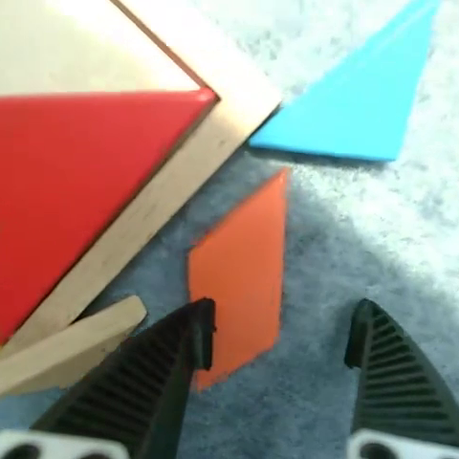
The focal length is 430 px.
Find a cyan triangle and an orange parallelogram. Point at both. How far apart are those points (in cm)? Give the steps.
Cyan triangle: pixel (361, 95), depth ≈ 9.4 cm
Orange parallelogram: pixel (241, 273), depth ≈ 11.8 cm
Difference across the image ≈ 4.9 cm
Depth difference = 11.8 - 9.4 = 2.4 cm
Total distance = sqrt(difference across the image^2 + depth difference^2) = sqrt(4.9^2 + 2.4^2) = 5.5 cm
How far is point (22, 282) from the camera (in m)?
0.115
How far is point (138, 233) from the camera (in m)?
0.109
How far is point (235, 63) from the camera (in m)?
0.092
